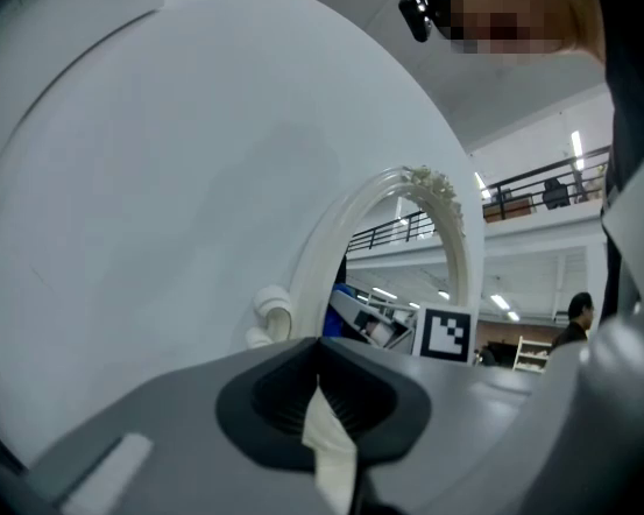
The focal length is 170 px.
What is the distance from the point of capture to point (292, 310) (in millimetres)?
244

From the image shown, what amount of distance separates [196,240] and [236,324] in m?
0.141

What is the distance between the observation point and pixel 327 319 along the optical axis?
259mm

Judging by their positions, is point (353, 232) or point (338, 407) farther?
point (353, 232)

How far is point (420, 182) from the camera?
0.379 meters

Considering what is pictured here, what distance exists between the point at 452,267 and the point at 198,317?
2.161 ft

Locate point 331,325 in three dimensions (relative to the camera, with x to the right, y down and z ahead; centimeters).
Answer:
(1.4, 10.2, 25.5)

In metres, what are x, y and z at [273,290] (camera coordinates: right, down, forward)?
(-0.072, 0.050, 0.254)

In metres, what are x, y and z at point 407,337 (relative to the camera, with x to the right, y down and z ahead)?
(0.089, 0.083, 0.167)

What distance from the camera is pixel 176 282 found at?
207 mm

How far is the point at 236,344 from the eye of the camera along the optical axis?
242 millimetres

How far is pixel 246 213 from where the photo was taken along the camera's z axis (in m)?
0.256

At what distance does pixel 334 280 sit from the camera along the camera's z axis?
10.70 inches

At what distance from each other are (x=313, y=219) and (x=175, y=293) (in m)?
0.250

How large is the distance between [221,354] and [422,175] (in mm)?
549

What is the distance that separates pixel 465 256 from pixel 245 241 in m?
0.596

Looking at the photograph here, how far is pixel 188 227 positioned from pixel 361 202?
0.284m

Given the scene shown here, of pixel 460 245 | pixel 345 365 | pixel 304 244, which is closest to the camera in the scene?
pixel 345 365

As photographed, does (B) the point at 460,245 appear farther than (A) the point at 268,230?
Yes

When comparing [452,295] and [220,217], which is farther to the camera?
[452,295]

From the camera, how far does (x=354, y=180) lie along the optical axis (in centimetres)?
34.3

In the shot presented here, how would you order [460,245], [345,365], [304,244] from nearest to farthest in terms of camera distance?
[345,365] < [304,244] < [460,245]

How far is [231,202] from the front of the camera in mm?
247
